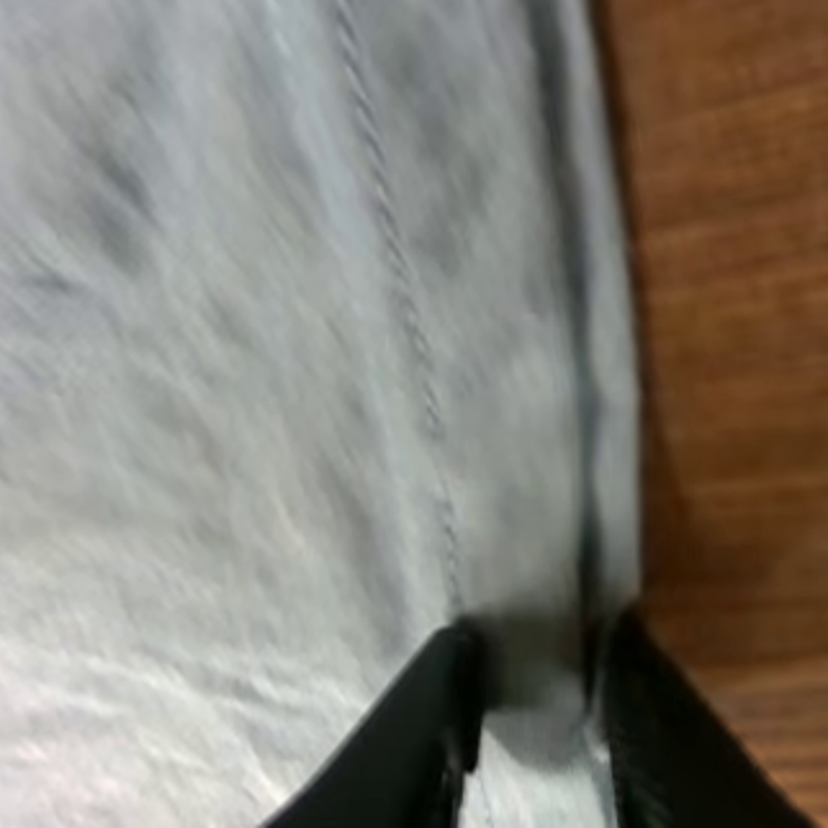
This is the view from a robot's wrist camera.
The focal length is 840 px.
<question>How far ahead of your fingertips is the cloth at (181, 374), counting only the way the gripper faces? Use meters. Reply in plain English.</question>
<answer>Projected onto the approach axis, the distance from the fingertips to the cloth at (181, 374) comes to 0.013m.</answer>
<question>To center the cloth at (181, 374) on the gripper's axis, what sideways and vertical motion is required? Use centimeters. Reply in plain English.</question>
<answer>To line the gripper up with the cloth at (181, 374) in its own frame, it should move 4.1cm to the left and 3.1cm up.</answer>
